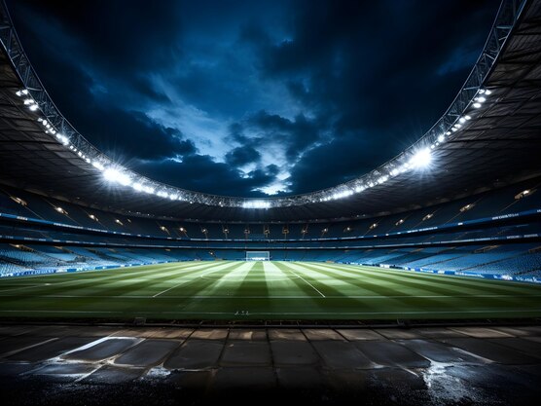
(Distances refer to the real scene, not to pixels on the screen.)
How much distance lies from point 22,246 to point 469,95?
46943mm

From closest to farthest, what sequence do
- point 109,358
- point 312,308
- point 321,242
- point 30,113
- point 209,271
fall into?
1. point 109,358
2. point 312,308
3. point 30,113
4. point 209,271
5. point 321,242

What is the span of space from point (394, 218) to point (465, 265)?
21.1 m

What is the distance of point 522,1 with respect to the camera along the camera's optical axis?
31.3 feet

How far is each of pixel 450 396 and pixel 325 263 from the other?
44.2 metres

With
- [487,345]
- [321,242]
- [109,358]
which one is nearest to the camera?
[109,358]

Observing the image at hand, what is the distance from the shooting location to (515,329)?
25.6 ft

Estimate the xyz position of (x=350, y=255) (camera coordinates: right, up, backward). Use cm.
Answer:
(1659, -1096, -5074)

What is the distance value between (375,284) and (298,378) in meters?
15.0

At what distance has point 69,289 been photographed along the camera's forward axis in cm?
1441

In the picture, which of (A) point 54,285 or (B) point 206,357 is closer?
(B) point 206,357

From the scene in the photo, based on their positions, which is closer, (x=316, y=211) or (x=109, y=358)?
(x=109, y=358)

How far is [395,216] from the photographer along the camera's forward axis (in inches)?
1933

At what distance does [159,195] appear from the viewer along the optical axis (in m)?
37.7

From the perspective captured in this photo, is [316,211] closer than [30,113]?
No

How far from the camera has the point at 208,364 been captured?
5.00m

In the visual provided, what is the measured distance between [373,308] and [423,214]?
3834cm

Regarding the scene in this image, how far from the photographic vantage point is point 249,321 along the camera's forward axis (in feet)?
26.0

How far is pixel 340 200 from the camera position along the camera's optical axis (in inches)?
1666

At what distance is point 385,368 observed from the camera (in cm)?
506

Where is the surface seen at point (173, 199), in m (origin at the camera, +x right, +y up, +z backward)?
(-17.02, 0.70, -40.64)

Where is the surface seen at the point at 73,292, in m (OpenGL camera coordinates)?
(-11.70, -5.30, -13.46)

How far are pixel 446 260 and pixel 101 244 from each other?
52.0 metres
